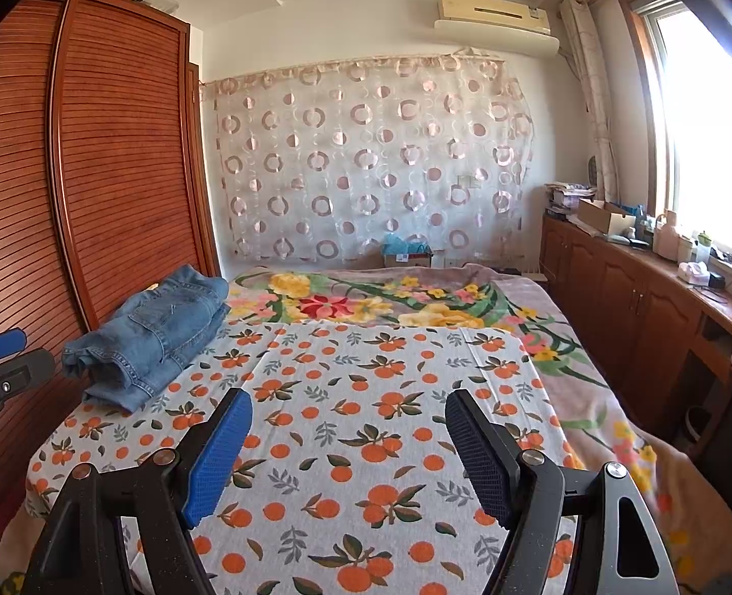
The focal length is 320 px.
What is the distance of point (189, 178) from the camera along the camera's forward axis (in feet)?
3.52

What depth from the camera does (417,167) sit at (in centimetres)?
179.9

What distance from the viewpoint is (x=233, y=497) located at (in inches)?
11.64

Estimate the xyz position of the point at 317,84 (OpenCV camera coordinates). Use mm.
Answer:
(-262, -1252, 1590)

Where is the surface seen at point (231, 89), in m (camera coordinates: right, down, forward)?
(-0.789, -1.287, 1.555)

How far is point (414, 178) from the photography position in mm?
1826

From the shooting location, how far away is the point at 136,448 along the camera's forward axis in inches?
13.61

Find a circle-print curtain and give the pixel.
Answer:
[367,162]

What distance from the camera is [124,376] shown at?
400 mm

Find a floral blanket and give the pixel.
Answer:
(402, 301)

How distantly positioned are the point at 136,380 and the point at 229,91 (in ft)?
6.10

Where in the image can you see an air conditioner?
(494,14)

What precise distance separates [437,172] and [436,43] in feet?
2.88

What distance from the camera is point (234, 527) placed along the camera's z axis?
10.20 inches

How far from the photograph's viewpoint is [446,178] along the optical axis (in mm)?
1823
